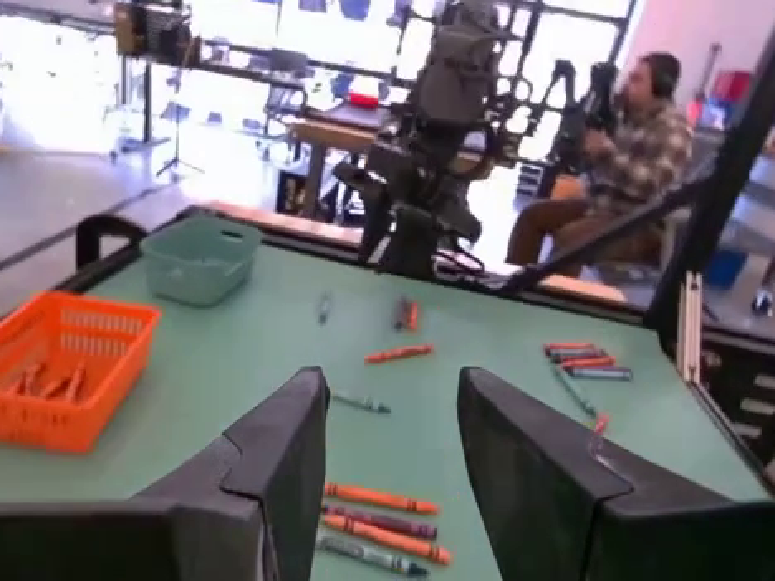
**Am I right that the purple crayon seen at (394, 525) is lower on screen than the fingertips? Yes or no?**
Yes

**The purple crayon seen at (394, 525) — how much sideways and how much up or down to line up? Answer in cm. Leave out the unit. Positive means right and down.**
[+3, +24]

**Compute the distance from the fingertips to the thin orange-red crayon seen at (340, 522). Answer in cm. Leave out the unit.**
32

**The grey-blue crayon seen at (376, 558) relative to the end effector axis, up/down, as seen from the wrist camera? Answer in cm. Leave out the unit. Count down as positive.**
+24

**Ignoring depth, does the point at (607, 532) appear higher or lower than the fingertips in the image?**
Lower

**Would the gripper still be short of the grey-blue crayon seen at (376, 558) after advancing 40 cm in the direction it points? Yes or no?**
No

